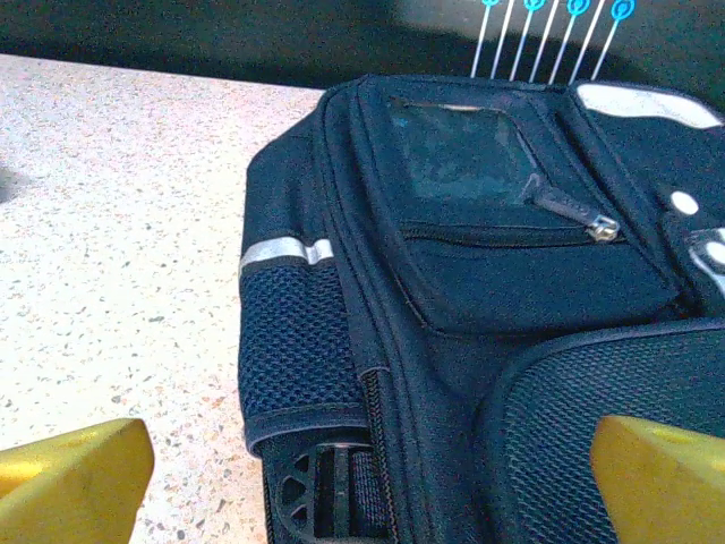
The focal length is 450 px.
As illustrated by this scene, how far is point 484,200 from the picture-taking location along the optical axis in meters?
0.206

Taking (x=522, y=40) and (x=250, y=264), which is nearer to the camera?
(x=250, y=264)

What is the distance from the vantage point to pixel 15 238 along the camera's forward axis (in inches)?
9.91

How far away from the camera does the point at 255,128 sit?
1.170ft

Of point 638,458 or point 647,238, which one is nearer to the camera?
point 638,458

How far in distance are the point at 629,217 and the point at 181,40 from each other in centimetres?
42.2

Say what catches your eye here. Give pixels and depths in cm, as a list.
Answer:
- backpack (452,283): 16.4 cm

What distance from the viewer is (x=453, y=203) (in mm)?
197

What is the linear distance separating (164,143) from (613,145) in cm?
30.5

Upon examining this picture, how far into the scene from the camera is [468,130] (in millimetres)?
245

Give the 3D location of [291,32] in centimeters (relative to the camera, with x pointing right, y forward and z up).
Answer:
(-6.8, 41.0, 22.8)

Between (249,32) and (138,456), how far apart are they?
1.392 feet

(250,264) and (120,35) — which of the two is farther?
(120,35)

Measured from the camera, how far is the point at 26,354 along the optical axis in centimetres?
20.1

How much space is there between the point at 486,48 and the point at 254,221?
0.315m

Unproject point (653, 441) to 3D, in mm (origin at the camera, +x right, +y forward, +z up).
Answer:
(50, 76, -29)

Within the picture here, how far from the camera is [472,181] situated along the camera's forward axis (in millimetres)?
216

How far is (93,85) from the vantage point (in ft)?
1.292
